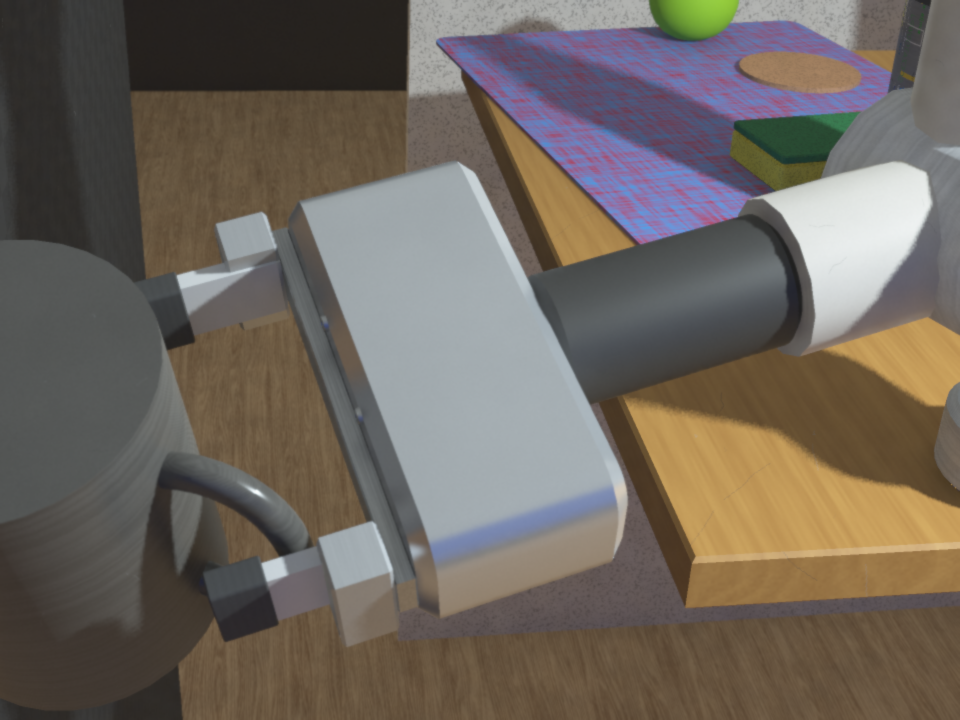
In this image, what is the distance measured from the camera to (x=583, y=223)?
85.1 cm

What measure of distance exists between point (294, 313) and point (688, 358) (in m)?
0.120

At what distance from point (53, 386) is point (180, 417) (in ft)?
0.119

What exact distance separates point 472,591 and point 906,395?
1.274 ft

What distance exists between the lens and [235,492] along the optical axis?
1.125ft

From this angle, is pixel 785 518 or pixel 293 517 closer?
pixel 293 517

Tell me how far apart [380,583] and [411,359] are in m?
0.065

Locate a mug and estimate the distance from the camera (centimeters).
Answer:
(102, 488), 32.3 centimeters

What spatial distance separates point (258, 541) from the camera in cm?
209.4

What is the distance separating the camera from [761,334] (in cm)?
40.4

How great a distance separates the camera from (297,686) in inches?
71.72

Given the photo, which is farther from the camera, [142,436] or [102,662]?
[102,662]

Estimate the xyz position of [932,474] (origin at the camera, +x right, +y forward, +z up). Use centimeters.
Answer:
(20.6, 61.9, -5.2)

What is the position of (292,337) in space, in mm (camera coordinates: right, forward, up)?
(-368, 2667, 44)

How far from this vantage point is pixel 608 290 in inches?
15.43

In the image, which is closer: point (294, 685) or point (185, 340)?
point (185, 340)

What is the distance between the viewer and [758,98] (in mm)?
1076

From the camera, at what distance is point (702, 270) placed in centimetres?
39.6
